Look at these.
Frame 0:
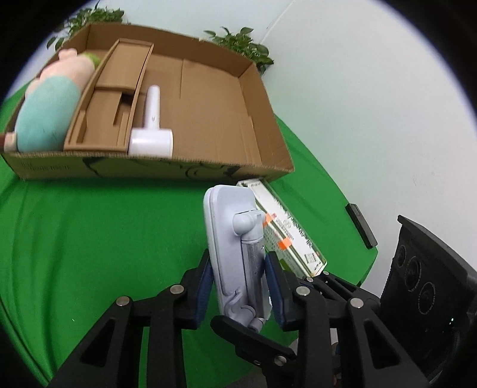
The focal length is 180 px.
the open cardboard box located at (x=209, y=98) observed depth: 33.8 cm
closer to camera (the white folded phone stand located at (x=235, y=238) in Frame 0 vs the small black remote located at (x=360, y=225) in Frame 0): the white folded phone stand
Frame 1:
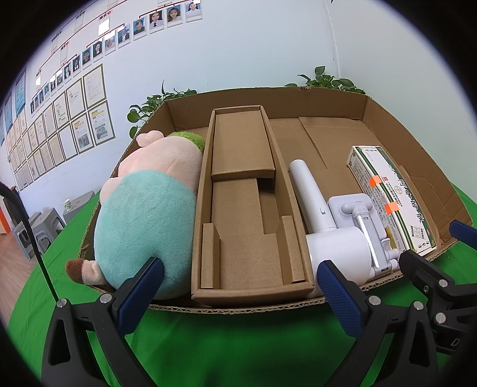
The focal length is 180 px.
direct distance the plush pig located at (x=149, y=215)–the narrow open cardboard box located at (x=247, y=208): 9.5 cm
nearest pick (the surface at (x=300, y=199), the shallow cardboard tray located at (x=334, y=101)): the surface at (x=300, y=199)
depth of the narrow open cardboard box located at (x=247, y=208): 18.2 cm
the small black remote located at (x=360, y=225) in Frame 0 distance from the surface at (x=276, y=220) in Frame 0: 38.0 cm
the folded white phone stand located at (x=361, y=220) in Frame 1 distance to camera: 17.0 cm
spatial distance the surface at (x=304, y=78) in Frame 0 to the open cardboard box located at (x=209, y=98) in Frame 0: 62.6 cm
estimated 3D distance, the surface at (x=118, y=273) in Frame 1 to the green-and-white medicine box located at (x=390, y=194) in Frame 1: 28.3 cm
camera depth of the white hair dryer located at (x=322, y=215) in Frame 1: 16.2 cm
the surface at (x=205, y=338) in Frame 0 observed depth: 14.8 cm
